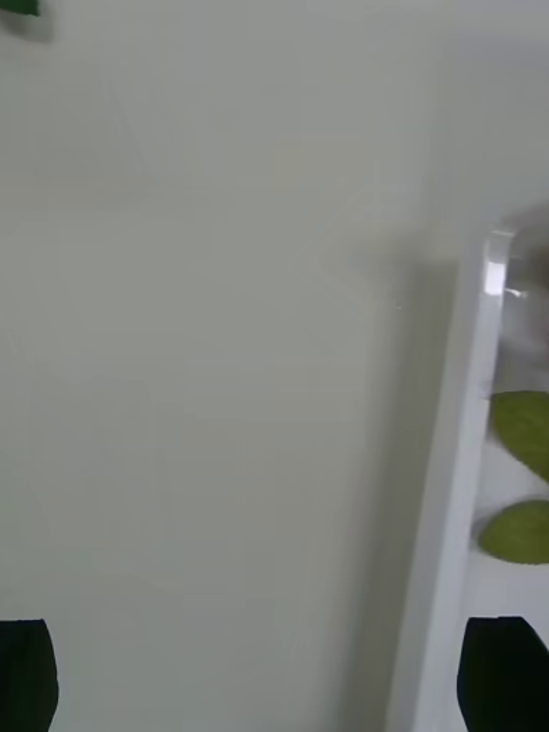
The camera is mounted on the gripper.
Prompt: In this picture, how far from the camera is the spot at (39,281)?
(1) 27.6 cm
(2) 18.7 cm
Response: (1) 27.6 cm

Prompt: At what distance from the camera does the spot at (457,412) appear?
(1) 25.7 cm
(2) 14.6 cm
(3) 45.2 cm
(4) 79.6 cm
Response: (1) 25.7 cm

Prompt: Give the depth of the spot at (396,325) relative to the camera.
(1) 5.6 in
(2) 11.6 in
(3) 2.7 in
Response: (2) 11.6 in

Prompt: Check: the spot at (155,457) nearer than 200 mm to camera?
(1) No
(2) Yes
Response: (1) No

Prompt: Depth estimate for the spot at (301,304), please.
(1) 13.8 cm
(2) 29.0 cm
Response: (2) 29.0 cm

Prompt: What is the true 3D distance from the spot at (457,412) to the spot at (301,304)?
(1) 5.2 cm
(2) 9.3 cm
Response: (2) 9.3 cm

